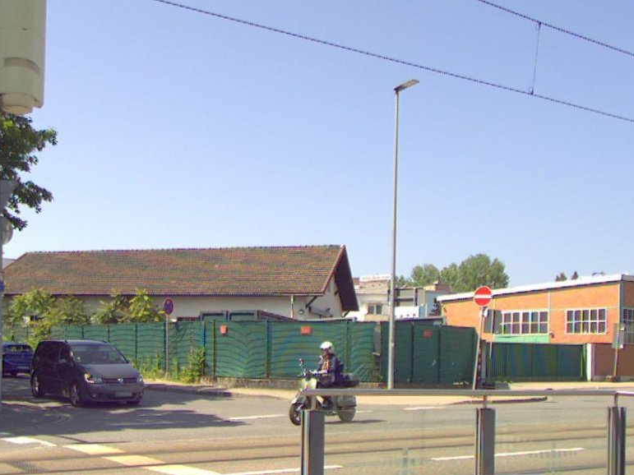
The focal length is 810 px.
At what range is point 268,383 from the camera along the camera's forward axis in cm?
2565

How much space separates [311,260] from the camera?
153ft

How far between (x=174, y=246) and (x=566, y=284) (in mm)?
23796

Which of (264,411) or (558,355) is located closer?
(264,411)

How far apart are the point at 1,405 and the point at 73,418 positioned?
224 cm

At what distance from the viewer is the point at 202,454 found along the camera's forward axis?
31.3 feet

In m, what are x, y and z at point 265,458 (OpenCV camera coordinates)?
(-0.58, 2.42, 9.12)

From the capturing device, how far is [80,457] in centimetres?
870

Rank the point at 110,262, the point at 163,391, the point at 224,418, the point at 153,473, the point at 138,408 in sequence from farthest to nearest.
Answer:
the point at 110,262
the point at 163,391
the point at 138,408
the point at 224,418
the point at 153,473

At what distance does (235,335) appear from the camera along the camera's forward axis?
86.9 ft

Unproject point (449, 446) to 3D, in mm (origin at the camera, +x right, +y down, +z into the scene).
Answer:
(1706, 2646, 10896)

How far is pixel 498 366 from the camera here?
135 feet

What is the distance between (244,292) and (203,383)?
19157 millimetres

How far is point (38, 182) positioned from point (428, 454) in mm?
17477

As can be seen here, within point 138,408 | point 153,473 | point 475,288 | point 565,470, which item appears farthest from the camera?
point 475,288

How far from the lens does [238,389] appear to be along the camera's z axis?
23617 mm

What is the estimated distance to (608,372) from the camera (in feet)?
147

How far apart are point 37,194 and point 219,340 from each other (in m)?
7.65

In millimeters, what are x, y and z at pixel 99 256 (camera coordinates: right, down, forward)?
(-13775, 1064, 50323)

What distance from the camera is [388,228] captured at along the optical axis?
26.1 metres

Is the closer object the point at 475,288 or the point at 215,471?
the point at 215,471

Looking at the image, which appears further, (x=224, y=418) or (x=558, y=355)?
(x=558, y=355)

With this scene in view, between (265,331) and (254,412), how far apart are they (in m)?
9.14
